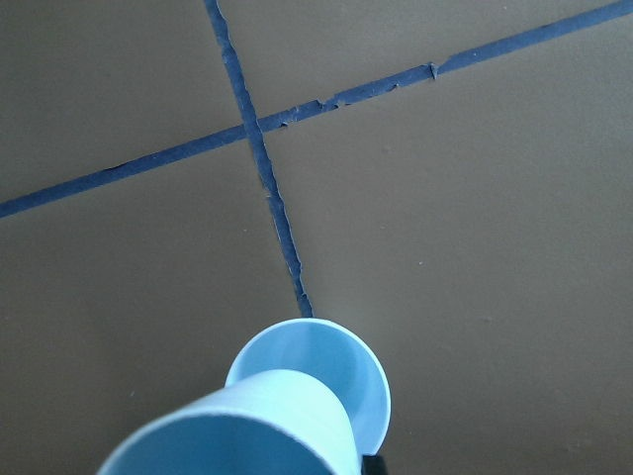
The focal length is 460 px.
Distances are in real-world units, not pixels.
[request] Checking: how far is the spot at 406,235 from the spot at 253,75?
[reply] 15.0 centimetres.
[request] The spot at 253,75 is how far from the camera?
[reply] 31.2 centimetres.
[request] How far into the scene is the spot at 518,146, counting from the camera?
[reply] 30.0 centimetres.
